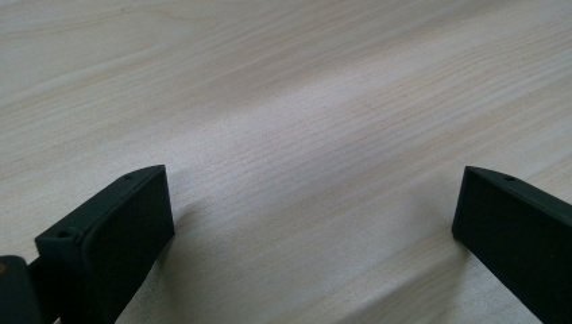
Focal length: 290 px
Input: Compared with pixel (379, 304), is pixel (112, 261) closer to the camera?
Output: Yep
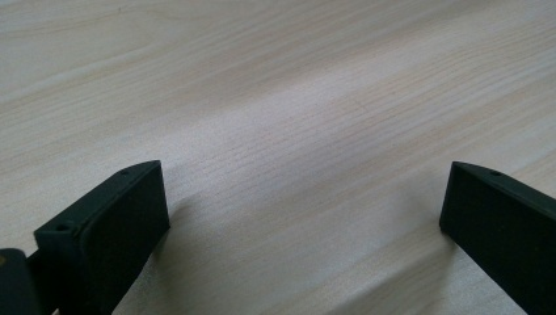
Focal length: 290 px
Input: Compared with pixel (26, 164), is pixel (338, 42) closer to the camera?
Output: Nope
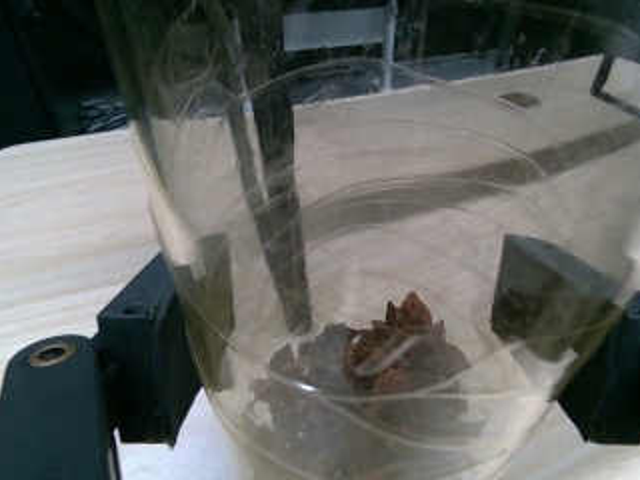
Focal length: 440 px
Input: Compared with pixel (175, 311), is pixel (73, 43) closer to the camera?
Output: Nope
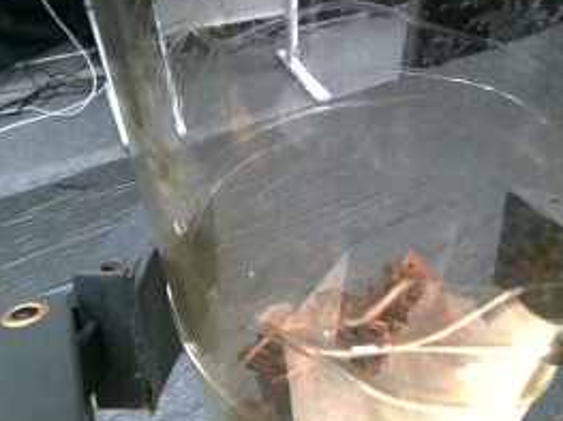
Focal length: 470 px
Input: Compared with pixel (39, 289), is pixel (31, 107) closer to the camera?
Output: Nope
